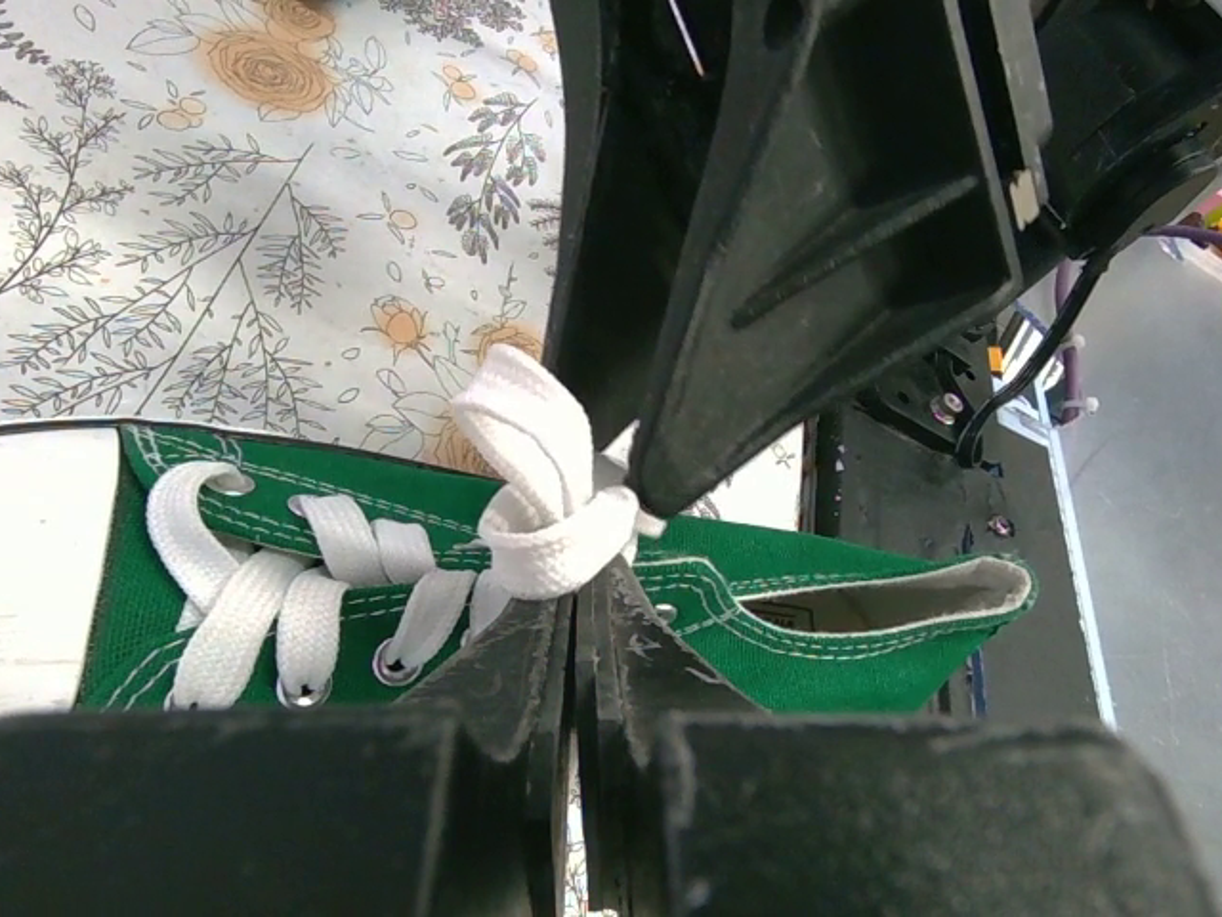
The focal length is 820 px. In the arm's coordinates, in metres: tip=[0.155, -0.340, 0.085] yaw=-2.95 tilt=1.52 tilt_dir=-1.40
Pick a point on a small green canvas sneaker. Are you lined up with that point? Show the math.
Small green canvas sneaker: at (50, 564)
Where the gripper would land if lowered vertically: (585, 570)
Gap right in the image ≈ -0.088 m
Gap up in the image ≈ -0.003 m
Image right, in the arm's axes = (cos(yaw), sin(yaw)) = (cos(-2.95), sin(-2.95)) = (-0.982, -0.190)
Image up, in the arm's axes = (-sin(yaw), cos(yaw)) = (0.190, -0.982)
Move = gap right * image right + gap up * image up = -0.088 * (-0.982, -0.190) + (-0.003) * (0.190, -0.982) = (0.086, 0.020) m
New position = tip + move = (0.155, -0.340) + (0.086, 0.020) = (0.241, -0.320) m
Length of the move = sqrt(0.086^2 + 0.020^2) = 0.088 m
Lined up (within 0.02 m)? 0.088 >= 0.02, so no
